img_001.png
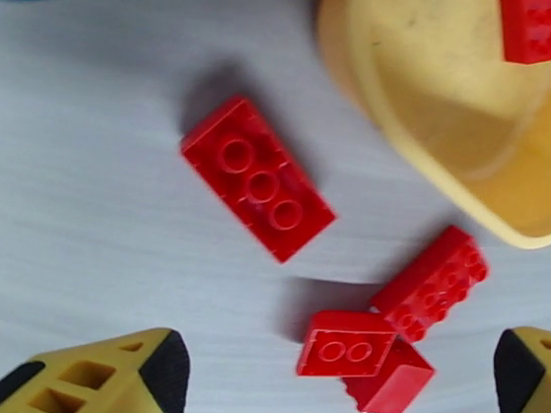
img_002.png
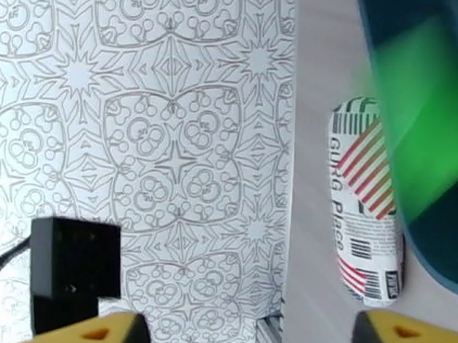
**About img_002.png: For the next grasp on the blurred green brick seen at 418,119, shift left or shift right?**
right

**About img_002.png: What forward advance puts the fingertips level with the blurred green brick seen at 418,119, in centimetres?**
14.2

